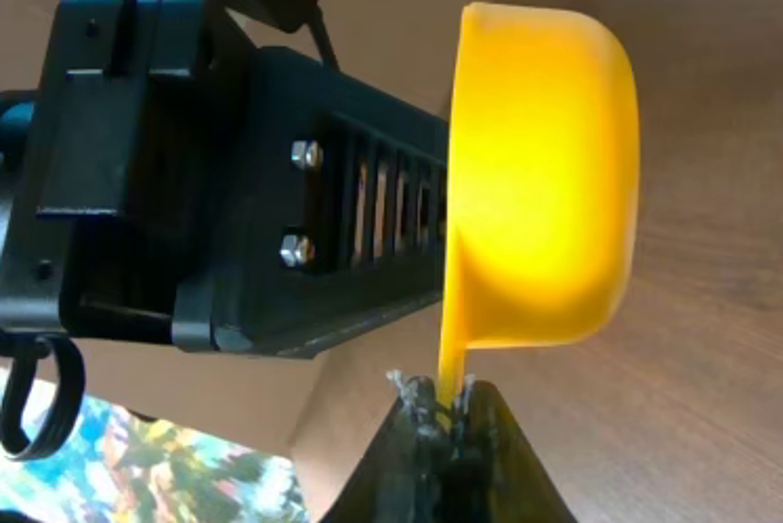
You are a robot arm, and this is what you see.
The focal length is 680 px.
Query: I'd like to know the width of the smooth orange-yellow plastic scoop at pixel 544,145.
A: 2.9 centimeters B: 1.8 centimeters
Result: A
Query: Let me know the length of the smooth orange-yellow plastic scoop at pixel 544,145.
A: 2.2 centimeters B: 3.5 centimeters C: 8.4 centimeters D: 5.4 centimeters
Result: D
